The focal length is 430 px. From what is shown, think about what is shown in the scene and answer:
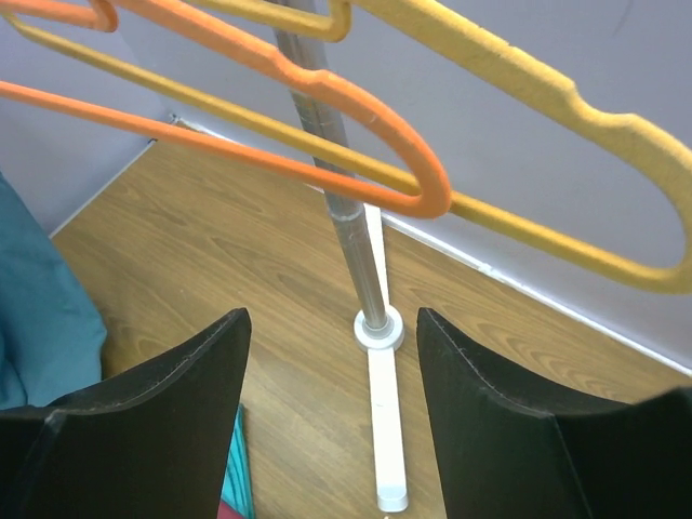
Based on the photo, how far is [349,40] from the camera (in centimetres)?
39.5

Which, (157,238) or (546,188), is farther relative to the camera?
(157,238)

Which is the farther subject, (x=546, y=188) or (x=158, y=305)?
(x=158, y=305)

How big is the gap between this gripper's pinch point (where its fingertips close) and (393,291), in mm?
391

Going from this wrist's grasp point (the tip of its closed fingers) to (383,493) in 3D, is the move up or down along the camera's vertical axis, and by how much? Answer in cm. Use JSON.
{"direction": "down", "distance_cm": 20.5}

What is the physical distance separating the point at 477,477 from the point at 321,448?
0.412 meters

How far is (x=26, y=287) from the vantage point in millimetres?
464

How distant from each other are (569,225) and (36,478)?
43.8cm

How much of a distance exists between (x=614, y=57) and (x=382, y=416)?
0.368m

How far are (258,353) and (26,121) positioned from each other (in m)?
0.469

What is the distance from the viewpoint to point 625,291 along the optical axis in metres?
0.427

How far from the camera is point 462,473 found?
91mm

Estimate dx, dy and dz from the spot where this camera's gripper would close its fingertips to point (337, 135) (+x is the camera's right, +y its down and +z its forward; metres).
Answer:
(0.000, -0.086, 0.075)

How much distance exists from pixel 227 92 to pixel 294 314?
12.95 inches

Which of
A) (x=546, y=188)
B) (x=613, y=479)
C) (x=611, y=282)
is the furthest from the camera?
(x=611, y=282)

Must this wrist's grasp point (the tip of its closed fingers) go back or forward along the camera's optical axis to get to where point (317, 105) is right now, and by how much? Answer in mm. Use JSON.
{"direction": "forward", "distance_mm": 54}

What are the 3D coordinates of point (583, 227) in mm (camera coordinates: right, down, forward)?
(221, -32, 397)

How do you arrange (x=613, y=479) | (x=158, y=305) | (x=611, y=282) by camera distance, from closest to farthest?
1. (x=613, y=479)
2. (x=611, y=282)
3. (x=158, y=305)

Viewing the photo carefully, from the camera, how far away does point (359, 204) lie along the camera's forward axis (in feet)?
0.920

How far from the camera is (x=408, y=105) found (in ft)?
1.360

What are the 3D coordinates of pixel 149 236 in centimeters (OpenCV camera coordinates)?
(-29.5, -3.8, 62.5)

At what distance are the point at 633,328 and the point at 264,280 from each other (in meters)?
0.441

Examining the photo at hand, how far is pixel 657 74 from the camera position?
264 millimetres

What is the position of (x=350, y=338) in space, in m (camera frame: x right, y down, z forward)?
(0.002, 0.093, 0.512)

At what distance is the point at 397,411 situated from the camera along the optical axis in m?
0.445

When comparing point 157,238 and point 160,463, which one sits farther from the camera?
point 157,238

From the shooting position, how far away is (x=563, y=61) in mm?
291
